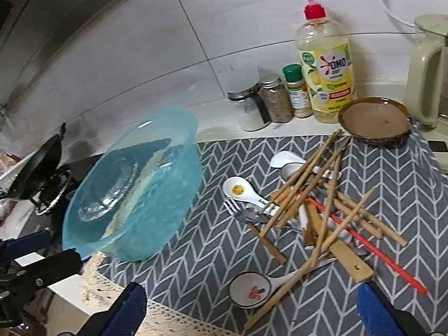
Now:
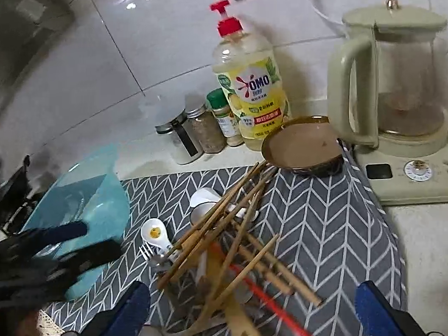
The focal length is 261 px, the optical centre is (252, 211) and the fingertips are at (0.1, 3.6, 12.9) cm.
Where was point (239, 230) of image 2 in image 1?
[328, 187]
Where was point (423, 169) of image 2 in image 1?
out of view
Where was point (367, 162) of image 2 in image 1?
[428, 138]
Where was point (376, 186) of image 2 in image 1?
[437, 157]
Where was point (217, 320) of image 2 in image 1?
[323, 261]
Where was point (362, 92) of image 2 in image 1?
[429, 84]
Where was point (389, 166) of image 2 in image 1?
[444, 143]
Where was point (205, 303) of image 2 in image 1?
[315, 246]
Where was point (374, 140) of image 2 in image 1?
[434, 122]
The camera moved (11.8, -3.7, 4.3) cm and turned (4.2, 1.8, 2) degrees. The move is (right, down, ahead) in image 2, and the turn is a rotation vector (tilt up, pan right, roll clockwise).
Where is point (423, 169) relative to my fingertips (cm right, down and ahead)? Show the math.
In image 1: out of view, so can't triangulate
Estimated depth ≈ 27.0 cm
Right of the camera ≈ 21.1 cm
Down from the camera ≈ -5.3 cm
Offset = (right, down, depth) − fingertips = (21.1, -5.3, 27.0) − (0.1, 3.6, 12.9) = (21.0, -8.9, 14.1) cm
Between the fingers? no
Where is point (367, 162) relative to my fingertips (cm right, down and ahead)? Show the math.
In image 1: (428, 138)
Lens distortion: too large to triangulate
Estimated depth ≈ 31.0 cm
Right of the camera ≈ 14.8 cm
Down from the camera ≈ -6.4 cm
Offset = (right, down, depth) − fingertips = (14.8, -6.4, 31.0) − (0.1, 3.6, 12.9) = (14.7, -10.0, 18.1) cm
Between the fingers? no
